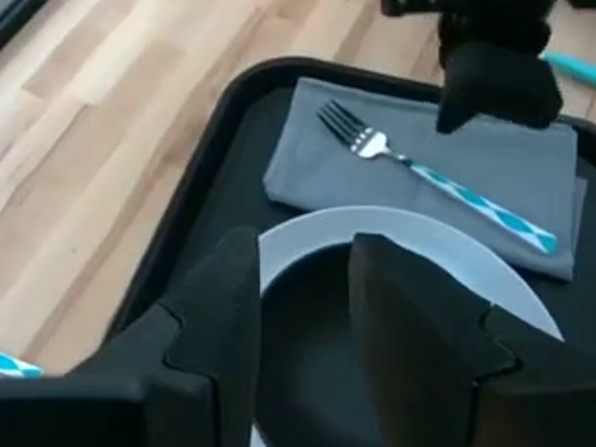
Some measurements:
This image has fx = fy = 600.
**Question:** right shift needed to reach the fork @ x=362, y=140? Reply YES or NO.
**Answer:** YES

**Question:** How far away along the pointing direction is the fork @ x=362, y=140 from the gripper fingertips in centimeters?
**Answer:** 38.5 cm

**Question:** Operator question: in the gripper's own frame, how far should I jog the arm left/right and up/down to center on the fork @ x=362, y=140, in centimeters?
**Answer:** Right by 8.3 cm / down by 11.2 cm

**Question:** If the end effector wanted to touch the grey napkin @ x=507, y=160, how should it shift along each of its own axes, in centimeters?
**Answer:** Right by 19.6 cm / down by 11.9 cm / forward by 35.6 cm

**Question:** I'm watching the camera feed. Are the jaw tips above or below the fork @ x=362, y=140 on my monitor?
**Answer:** Below

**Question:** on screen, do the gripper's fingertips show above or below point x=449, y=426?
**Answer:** Above

